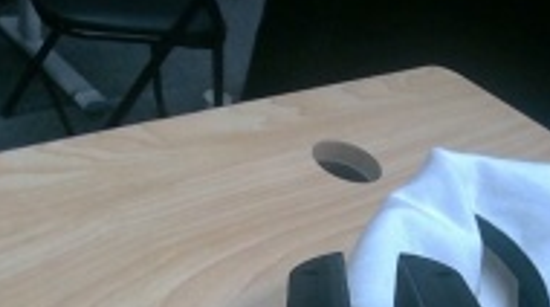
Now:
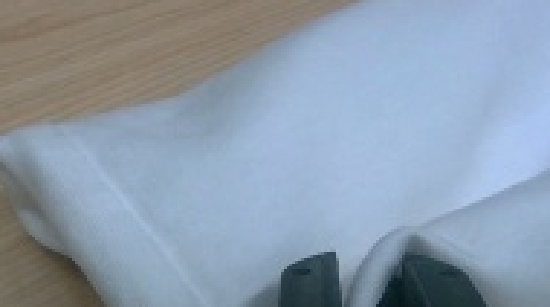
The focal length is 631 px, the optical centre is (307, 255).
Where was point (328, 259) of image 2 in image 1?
moved
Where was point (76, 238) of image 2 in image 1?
out of view
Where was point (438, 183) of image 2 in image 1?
out of view
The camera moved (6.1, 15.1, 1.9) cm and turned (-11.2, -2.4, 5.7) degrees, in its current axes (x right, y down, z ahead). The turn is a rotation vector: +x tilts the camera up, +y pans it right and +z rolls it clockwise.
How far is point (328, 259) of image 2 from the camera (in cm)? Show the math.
Same point in image 1: it moved, so can't triangulate
Depth by eye ≈ 10.8 cm
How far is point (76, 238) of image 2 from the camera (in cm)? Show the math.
Same point in image 1: out of view, so can't triangulate
Depth by eye ≈ 10.4 cm
